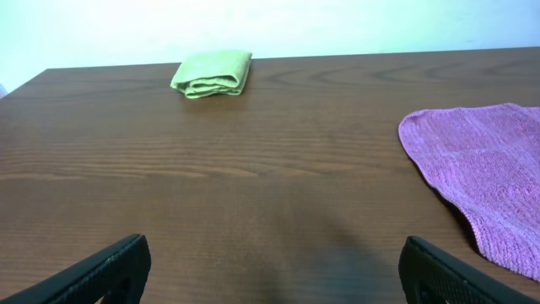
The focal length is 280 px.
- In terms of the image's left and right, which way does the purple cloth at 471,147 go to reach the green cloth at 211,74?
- Left
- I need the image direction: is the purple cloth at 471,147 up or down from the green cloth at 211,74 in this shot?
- Down
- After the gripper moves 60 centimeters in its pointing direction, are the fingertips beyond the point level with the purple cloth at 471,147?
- Yes
